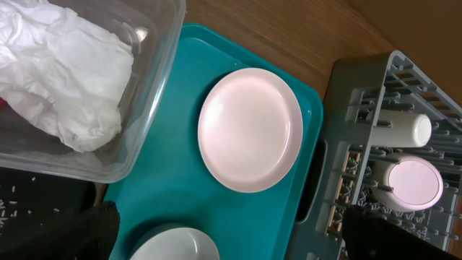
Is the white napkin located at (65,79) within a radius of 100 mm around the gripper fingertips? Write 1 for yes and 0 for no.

0

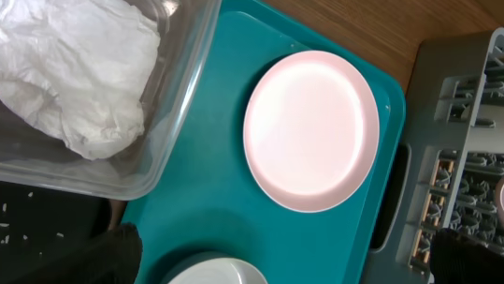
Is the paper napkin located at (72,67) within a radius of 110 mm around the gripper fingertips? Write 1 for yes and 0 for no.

0

